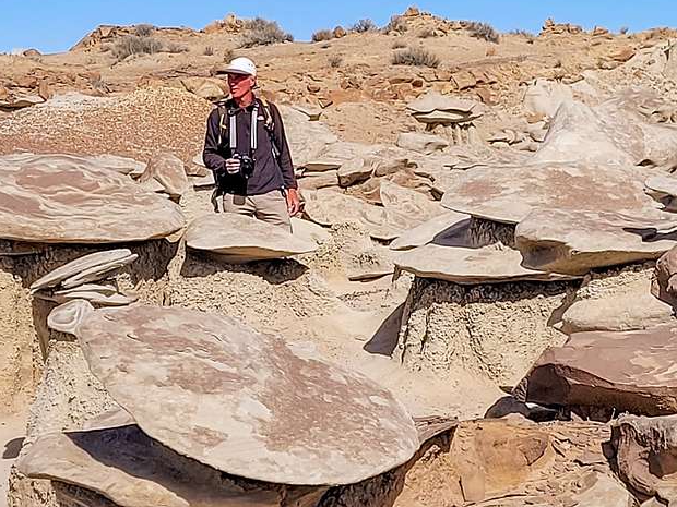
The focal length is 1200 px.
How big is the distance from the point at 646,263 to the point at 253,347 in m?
2.90

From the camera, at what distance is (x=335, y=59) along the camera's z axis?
73.2 feet

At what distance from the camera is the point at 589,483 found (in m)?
3.68

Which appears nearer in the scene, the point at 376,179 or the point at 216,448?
the point at 216,448

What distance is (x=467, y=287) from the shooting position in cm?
635

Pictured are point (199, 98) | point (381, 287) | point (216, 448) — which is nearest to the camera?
point (216, 448)

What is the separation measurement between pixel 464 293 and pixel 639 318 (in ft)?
4.94

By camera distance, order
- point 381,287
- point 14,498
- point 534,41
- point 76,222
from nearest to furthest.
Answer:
point 14,498
point 76,222
point 381,287
point 534,41

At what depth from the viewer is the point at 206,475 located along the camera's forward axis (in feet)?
10.9

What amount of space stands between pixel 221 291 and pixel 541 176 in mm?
2044

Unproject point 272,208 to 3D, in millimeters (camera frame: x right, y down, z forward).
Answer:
(-436, -297, 8022)

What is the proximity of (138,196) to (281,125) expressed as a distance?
107cm

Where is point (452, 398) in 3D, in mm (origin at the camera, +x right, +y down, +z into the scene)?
(584, 742, 6079)

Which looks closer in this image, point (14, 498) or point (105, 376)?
point (105, 376)

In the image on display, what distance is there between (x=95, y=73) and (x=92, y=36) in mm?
7397

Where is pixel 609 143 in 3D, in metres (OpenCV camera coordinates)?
(1.94, -0.79, 8.44)

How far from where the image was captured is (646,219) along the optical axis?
6189mm

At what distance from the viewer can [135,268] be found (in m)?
7.23

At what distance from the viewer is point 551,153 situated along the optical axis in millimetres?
8004

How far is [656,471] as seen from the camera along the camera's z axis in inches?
139

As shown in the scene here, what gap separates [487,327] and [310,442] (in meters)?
3.09

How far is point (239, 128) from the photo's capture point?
7.83 meters

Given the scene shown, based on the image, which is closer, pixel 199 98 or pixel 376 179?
pixel 376 179
